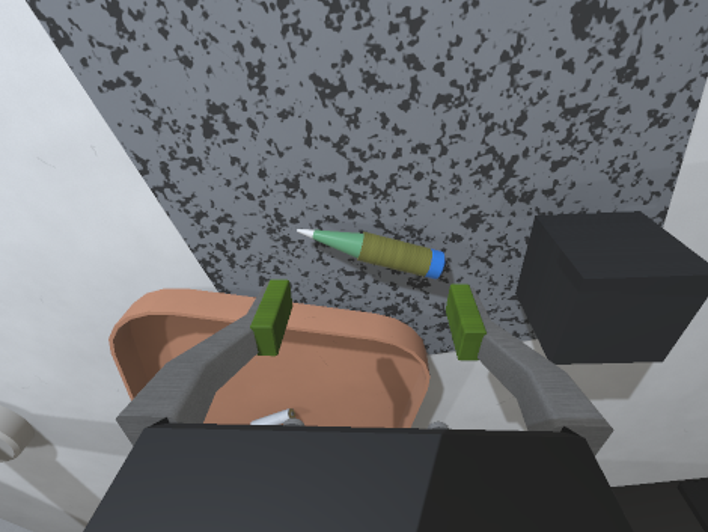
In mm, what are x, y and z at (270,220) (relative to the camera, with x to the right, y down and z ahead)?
(-48, -26, 204)

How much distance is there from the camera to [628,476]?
1.231ft

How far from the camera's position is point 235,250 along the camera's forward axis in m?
0.218

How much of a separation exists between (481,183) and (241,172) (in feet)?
0.421

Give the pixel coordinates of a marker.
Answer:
(383, 252)

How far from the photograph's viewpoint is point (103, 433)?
36.2cm

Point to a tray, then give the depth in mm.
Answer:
[302, 365], 277 mm

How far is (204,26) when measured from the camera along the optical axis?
5.93 inches

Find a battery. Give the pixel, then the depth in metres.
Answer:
[276,418], 0.310 metres

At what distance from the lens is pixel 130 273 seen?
23.5 centimetres

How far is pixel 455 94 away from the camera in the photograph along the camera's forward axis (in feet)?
0.520

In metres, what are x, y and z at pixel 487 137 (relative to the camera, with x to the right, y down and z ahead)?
(0.066, -0.063, 0.169)

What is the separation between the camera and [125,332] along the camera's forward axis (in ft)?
0.836

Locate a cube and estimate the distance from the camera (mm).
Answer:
(610, 287), 146 mm

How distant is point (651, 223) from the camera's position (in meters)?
0.175

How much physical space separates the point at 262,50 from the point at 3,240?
8.02 inches

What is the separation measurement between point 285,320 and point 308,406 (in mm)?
202
